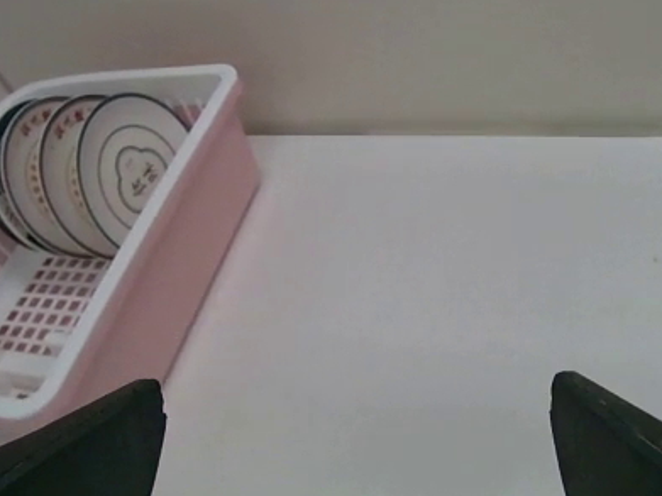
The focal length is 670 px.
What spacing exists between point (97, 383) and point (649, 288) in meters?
0.491

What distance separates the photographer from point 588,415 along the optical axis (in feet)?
0.382

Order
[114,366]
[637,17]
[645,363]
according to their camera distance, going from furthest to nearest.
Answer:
[637,17] → [114,366] → [645,363]

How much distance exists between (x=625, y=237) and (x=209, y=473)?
0.447 meters

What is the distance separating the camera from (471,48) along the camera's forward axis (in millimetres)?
709

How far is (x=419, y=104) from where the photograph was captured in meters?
0.789

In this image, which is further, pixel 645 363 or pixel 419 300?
pixel 419 300

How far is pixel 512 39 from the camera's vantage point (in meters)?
0.685

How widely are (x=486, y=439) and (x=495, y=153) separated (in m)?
0.348

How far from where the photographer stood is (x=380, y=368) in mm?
611

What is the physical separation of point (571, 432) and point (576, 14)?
60.6 cm

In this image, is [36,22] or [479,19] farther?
[36,22]

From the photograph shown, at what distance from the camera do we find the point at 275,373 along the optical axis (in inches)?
25.30

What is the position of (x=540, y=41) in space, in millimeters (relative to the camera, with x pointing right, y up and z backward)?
(212, 207, -676)

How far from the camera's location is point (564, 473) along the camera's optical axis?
0.132 m

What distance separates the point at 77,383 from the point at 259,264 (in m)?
0.266

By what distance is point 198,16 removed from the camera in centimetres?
79.6

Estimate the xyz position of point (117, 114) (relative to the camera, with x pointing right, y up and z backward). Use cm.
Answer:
(-21.7, 13.5, -71.3)

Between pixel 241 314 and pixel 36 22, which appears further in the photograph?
pixel 36 22

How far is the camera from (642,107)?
694 mm

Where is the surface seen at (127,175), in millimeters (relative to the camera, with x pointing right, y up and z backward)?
(-208, 74, -714)

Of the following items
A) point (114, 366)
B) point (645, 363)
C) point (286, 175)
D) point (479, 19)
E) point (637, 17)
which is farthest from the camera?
point (286, 175)

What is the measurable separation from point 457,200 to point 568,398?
0.605 meters
